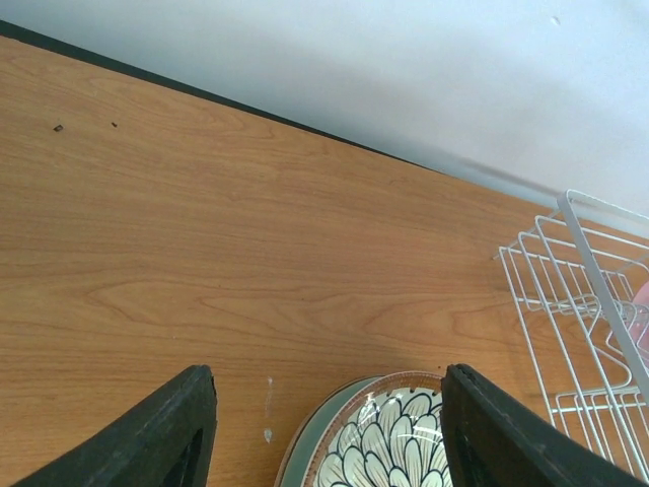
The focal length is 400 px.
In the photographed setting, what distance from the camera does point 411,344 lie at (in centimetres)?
35.0

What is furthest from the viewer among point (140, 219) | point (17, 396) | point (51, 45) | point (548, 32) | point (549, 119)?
point (549, 119)

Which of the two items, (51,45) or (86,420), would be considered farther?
(51,45)

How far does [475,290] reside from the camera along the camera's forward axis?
0.427 metres

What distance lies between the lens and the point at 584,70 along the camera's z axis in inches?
15.70

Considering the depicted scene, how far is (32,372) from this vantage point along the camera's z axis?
0.704ft

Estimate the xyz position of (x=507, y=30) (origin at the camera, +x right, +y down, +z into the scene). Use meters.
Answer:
(0.170, -0.195, 0.357)

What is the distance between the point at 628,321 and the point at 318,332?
1.541 feet

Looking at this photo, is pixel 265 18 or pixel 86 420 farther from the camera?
pixel 265 18

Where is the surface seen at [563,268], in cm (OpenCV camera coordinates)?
(32.9, 3.2, 53.5)

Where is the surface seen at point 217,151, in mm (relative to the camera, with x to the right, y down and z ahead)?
(-91, -81, 346)

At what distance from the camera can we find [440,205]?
0.469m

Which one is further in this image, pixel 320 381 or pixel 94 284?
pixel 320 381

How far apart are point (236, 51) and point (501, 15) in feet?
0.779

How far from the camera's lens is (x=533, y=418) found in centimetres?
6.6

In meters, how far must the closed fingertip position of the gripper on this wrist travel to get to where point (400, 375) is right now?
0.190

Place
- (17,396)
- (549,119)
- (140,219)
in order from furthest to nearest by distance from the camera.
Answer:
(549,119) > (140,219) > (17,396)

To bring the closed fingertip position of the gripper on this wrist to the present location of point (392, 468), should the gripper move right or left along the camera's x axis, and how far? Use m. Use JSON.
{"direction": "right", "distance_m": 0.047}

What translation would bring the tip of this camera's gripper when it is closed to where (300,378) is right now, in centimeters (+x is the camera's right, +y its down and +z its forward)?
(-1.6, 6.2, 19.1)

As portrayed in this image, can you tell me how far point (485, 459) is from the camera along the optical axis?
73mm

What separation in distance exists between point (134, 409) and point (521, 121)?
501 mm

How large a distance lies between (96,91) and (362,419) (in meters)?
0.320

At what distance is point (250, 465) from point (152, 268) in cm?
14.3

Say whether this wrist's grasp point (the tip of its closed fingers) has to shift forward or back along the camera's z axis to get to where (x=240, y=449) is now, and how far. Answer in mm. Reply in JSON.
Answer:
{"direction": "forward", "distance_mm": 151}

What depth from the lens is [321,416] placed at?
0.809 feet

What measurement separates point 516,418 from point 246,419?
22.3 cm

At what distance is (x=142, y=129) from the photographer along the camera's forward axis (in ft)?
1.050
